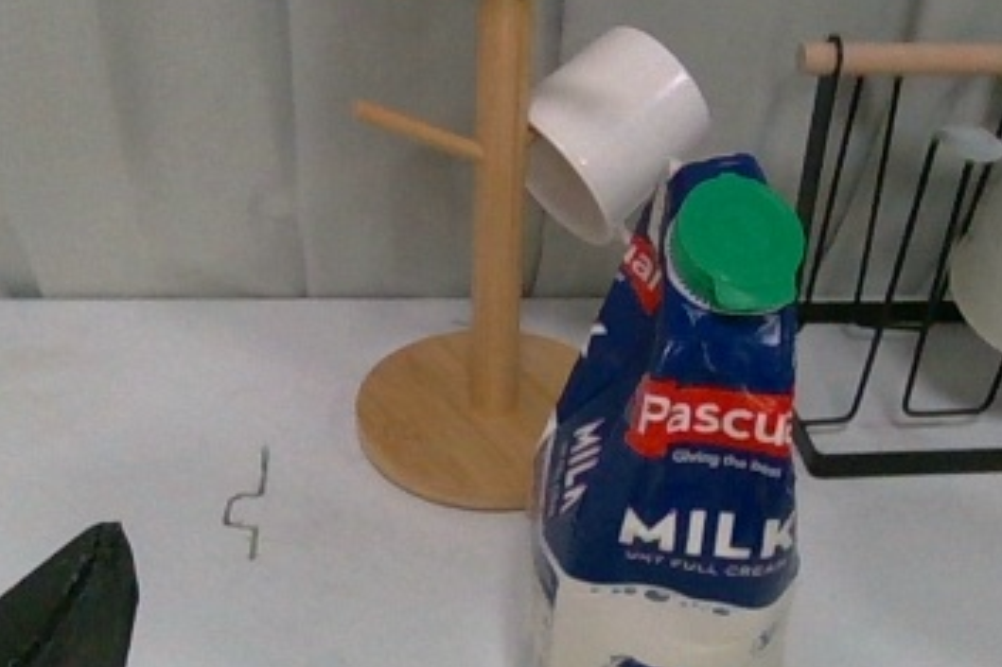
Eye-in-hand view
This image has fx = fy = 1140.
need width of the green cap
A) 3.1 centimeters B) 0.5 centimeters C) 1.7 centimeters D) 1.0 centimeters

A

